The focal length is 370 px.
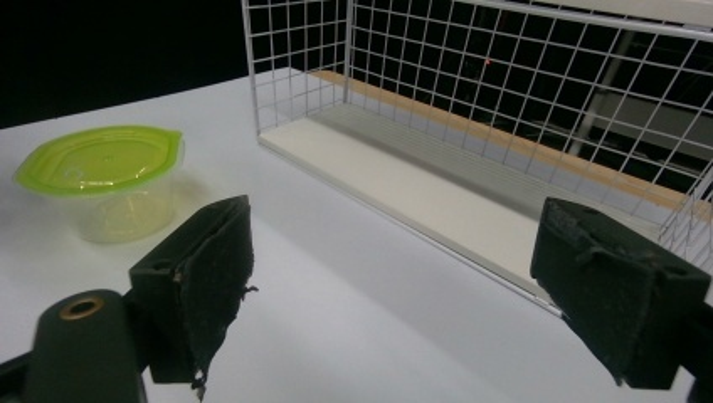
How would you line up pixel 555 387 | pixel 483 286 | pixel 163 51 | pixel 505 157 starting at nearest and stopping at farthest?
pixel 555 387 → pixel 483 286 → pixel 505 157 → pixel 163 51

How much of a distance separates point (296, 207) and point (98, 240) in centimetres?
16.2

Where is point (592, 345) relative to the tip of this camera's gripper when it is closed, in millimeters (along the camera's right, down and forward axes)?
(41, 24, -36)

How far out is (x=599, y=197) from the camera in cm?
37.1

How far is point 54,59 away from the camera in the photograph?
0.513 metres

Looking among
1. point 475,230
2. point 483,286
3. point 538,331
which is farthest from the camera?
point 475,230

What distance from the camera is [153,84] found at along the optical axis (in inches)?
24.43

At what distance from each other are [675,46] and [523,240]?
0.782ft

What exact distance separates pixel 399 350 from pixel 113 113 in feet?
1.574

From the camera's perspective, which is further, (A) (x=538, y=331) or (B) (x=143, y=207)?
(B) (x=143, y=207)

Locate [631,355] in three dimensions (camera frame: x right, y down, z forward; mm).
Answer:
(50, 28, 66)

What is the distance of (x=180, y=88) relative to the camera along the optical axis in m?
0.658

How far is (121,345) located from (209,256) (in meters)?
0.023

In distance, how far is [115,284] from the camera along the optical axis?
0.849ft

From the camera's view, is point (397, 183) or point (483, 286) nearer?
point (483, 286)

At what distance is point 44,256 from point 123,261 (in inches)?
2.36

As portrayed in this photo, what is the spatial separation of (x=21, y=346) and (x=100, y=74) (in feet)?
1.573

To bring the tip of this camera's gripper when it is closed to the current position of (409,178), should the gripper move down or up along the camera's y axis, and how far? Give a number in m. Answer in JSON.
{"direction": "up", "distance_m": 0.029}

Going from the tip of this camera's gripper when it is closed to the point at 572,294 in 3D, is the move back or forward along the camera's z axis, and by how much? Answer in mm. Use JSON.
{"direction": "back", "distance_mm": 31}

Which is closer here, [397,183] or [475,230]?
[475,230]

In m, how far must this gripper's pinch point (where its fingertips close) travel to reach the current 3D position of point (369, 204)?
0.237

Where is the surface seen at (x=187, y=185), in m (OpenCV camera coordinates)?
(-0.167, -0.015, 0.362)

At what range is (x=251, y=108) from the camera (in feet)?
1.714

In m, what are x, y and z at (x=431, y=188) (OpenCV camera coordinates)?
(0.074, -0.012, 0.360)

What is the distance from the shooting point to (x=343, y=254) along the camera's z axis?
0.299 meters

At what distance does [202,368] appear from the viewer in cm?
6.9

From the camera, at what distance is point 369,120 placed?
482mm
